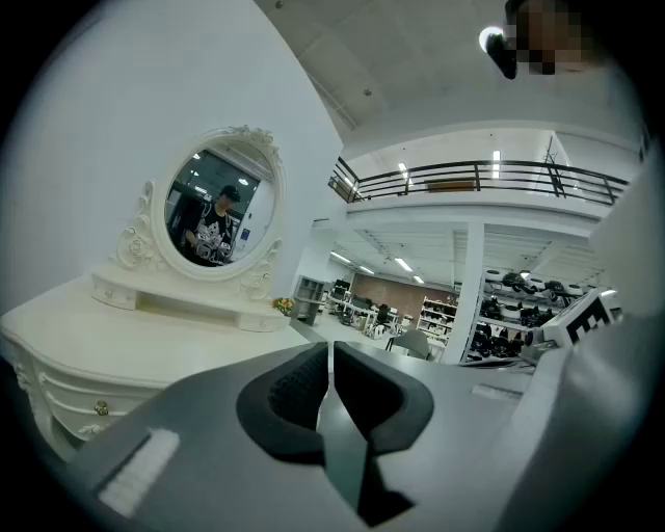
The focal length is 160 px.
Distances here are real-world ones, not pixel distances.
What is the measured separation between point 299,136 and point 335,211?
2.526 metres

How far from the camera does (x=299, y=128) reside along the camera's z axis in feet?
2.235

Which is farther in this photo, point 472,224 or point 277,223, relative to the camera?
point 472,224

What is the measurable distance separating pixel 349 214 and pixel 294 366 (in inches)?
135.60

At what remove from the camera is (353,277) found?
216.13 inches

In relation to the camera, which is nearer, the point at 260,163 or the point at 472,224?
the point at 260,163

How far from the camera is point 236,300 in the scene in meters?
0.584

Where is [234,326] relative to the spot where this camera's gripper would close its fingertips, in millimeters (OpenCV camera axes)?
(-397, 189, 427)

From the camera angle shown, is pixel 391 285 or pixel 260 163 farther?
pixel 391 285

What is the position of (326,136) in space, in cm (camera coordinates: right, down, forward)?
(-4.0, -82.4, 83.4)

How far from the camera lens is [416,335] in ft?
5.734

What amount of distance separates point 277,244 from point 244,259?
16.7 cm

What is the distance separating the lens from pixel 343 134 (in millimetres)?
3755

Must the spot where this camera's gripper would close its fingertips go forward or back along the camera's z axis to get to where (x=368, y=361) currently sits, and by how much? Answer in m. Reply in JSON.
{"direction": "back", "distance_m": 0.033}

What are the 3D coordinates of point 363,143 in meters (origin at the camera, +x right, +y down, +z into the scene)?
(0.802, -3.251, 3.527)

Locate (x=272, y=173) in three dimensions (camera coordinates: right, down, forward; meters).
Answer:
(-0.284, -0.438, 0.650)

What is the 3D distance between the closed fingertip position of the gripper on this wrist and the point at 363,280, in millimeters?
5475

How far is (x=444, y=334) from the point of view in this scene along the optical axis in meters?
4.809

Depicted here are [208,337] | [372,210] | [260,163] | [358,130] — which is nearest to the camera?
[208,337]

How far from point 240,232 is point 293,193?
0.327 metres

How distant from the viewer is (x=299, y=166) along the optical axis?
74.2cm

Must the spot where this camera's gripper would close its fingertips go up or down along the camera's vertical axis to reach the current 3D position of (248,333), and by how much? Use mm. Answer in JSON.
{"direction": "down", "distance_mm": 209}

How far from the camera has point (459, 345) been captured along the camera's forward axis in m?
1.452

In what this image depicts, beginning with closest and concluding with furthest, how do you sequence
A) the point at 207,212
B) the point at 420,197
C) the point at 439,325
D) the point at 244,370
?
the point at 244,370, the point at 207,212, the point at 420,197, the point at 439,325

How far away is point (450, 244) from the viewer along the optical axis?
2687 mm

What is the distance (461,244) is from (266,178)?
136.26 inches

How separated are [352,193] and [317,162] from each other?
2870 millimetres
